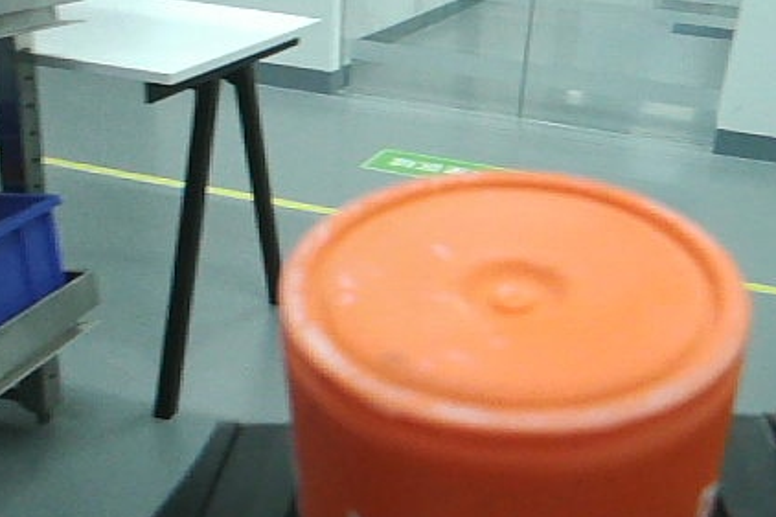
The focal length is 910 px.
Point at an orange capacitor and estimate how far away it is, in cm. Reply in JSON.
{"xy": [519, 444], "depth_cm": 7.0}
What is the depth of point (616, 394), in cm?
7.2
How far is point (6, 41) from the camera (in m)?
1.514
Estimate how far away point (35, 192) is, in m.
1.633
